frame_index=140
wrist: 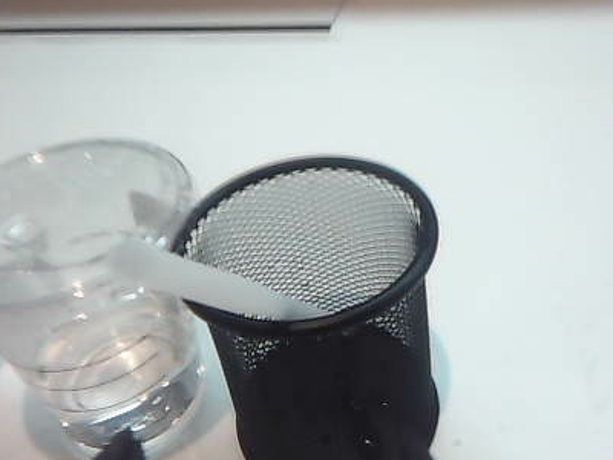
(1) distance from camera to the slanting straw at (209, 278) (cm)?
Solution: 22.6
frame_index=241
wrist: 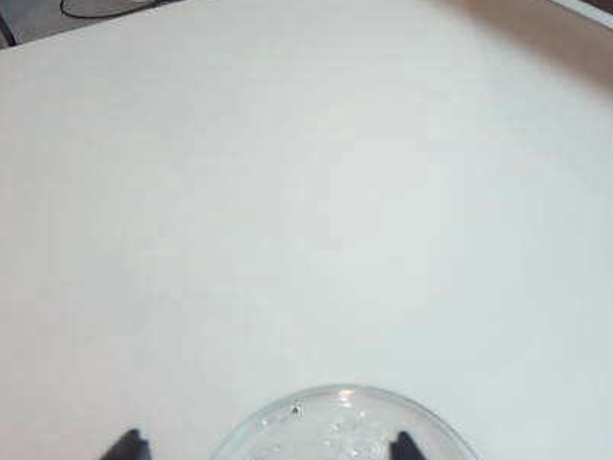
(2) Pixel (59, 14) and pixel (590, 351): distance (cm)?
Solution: 226.3
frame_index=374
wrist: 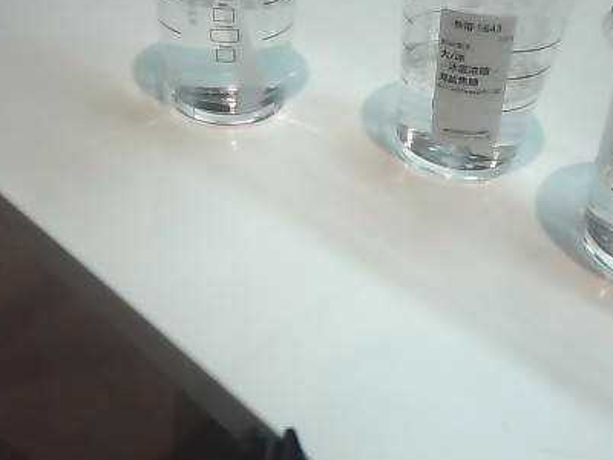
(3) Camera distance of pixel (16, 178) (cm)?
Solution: 32.9
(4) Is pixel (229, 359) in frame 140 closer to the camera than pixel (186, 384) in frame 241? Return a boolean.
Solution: true
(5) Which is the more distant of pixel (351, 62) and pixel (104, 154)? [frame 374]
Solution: pixel (351, 62)
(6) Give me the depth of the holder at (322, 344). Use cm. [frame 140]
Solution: 21.7
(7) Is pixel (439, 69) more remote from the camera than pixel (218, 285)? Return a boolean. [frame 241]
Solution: true
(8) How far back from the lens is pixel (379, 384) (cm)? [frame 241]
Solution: 41.9
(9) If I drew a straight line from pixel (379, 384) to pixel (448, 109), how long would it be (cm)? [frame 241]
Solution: 30.1
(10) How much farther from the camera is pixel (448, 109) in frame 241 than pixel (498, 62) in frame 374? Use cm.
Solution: 32.8
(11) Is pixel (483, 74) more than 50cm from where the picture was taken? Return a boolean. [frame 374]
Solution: false
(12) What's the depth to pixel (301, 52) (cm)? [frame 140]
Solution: 57.4
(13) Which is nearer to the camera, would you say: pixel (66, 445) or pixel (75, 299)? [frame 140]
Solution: pixel (75, 299)
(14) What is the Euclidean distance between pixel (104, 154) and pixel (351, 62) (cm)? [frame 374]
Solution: 17.0
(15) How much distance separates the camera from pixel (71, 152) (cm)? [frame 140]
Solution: 27.8
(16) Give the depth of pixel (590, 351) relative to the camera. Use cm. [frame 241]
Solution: 43.1
